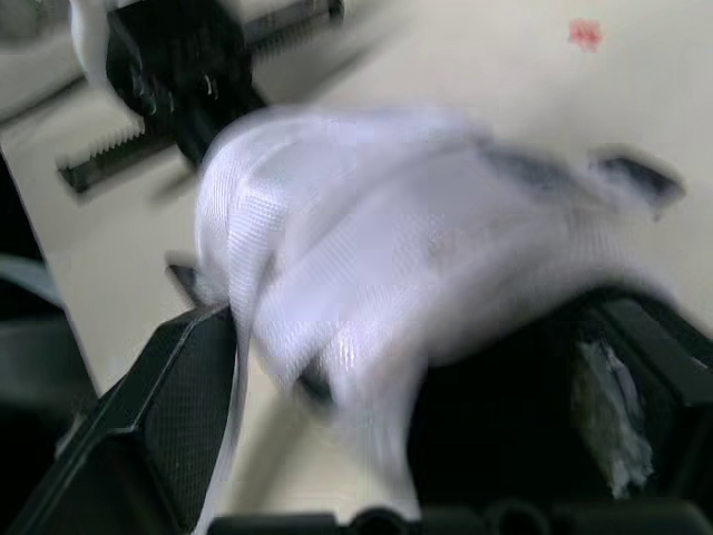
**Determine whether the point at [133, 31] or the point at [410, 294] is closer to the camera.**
point at [410, 294]

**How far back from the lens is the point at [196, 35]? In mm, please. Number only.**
148

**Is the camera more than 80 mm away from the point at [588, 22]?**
yes

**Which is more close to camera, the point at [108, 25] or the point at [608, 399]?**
point at [608, 399]

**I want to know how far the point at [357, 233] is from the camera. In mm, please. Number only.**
79

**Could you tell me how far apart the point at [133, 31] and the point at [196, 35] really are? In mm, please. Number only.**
20

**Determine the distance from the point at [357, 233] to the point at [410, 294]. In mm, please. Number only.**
17

